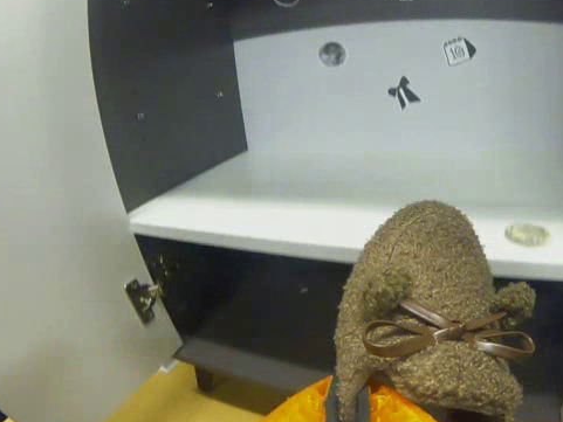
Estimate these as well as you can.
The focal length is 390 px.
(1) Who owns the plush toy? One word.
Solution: Unknown
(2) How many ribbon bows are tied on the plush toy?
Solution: Just one
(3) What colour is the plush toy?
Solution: Brown
(4) Which one's nearer, the spot at pixel (322, 211) or the spot at (388, 133)?
Solution: the spot at pixel (322, 211)
